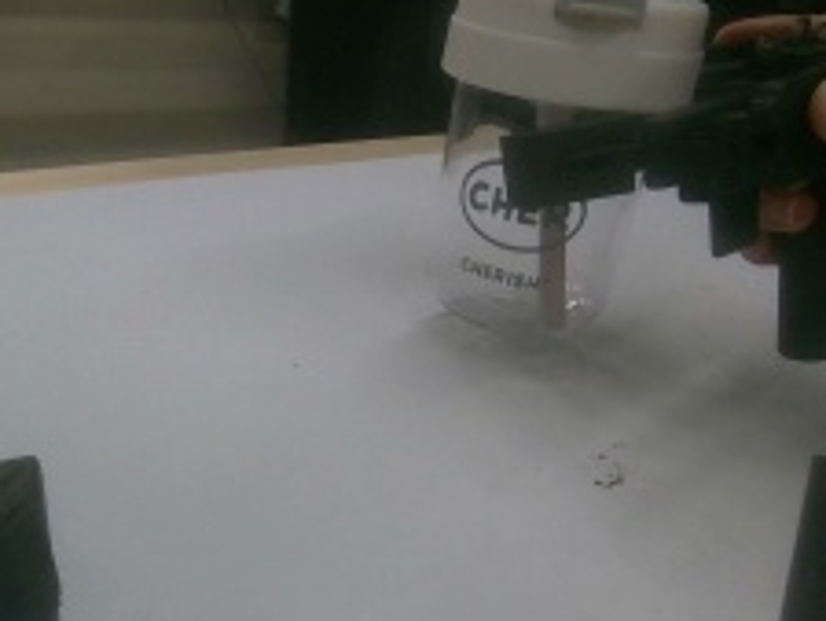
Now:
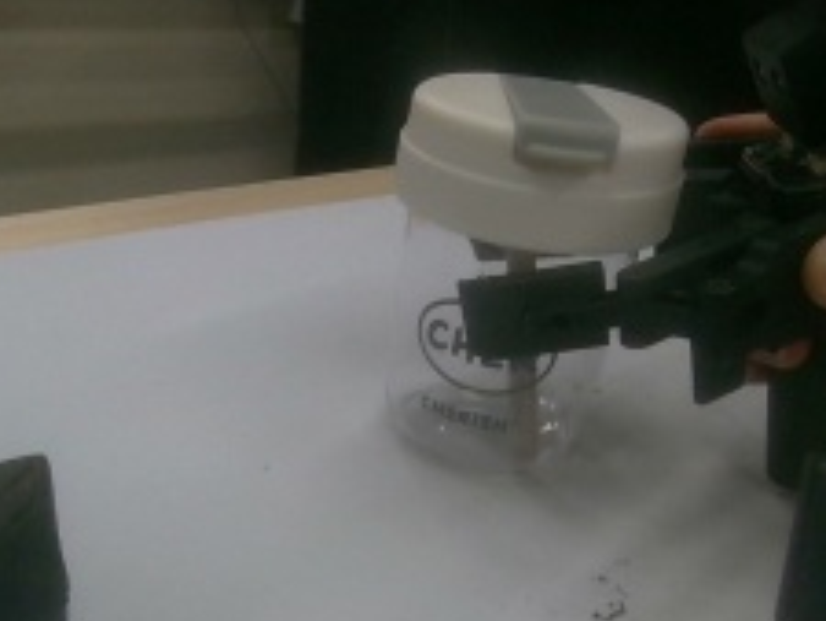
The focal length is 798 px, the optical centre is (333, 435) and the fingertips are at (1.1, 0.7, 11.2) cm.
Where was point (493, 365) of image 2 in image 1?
[528, 221]
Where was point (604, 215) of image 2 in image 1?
[632, 72]
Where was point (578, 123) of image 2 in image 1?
out of view
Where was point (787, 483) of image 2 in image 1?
[795, 356]
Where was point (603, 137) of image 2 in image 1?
out of view
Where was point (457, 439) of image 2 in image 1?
[492, 300]
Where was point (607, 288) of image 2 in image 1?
[634, 133]
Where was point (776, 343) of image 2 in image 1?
[785, 184]
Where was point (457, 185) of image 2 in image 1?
[503, 47]
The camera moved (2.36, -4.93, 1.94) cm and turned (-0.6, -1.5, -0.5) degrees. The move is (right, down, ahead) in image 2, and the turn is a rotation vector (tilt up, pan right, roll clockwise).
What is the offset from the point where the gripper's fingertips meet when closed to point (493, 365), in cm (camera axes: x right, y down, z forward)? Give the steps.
Match in image 1: (528, 221)
Lens distortion: small
With the camera's turn undone = (528, 221) rotated by (0.6, 1.5, 0.5) degrees = (553, 212)
Shift in y = 212 − 365 = -153 px
Pixels from centre = 212 − 435 = -223 px
Depth = (focal length × move down − pixels from centre × move ahead) / shift = (798 × (-4.93) − (-223) × 1.94) / (-153) = (-3934.14 − (-432.62)) / (-153) = -3501.52 / (-153) = 22.9 cm
Right of the camera = (x − centre x) × depth / focal length = (493 − 333) × 22.9 / 798 = 4.6 cm
Down from the camera = (y − centre y) × depth / focal length = (365 − 435) × 22.9 / 798 = -2.0 cm
Offset = (right, down, depth) − fingertips = (4.6, -2.0, 22.9) − (1.1, 0.7, 11.2) = (3.5, -2.7, 11.7) cm
Between the fingers? no
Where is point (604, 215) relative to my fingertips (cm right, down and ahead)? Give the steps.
Match in image 1: (632, 72)
Lens distortion: small
With the camera's turn undone = (632, 72) rotated by (0.6, 1.5, 0.5) degrees = (661, 61)
Shift in y = 61 − 215 = -154 px
Pixels from centre = 61 − 435 = -374 px
Depth = (focal length × move down − pixels from centre × move ahead) / shift = (798 × (-4.93) − (-374) × 1.94) / (-154) = (-3934.14 − (-725.56)) / (-154) = -3208.58 / (-154) = 20.8 cm
Right of the camera = (x − centre x) × depth / focal length = (604 − 333) × 20.8 / 798 = 7.1 cm
Down from the camera = (y − centre y) × depth / focal length = (215 − 435) × 20.8 / 798 = -5.7 cm
Offset = (right, down, depth) − fingertips = (7.1, -5.7, 20.8) − (1.1, 0.7, 11.2) = (6.0, -6.4, 9.6) cm
Between the fingers? no
